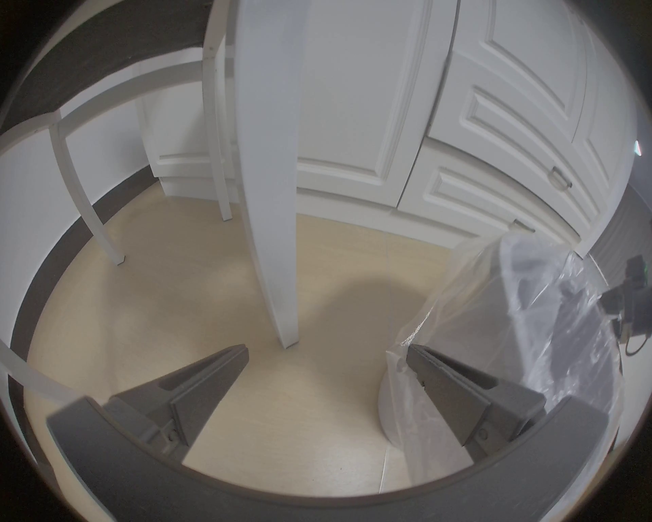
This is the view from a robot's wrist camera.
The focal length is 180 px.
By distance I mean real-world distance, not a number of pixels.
measured distance the spot at pixel (358, 107) to the spot at pixel (275, 189) ... 13 inches
depth at the spot at pixel (413, 155) ... 12 inches
the spot at pixel (253, 397) depth from viewpoint ... 8 inches
distance from camera to the spot at pixel (178, 198) ... 19 inches
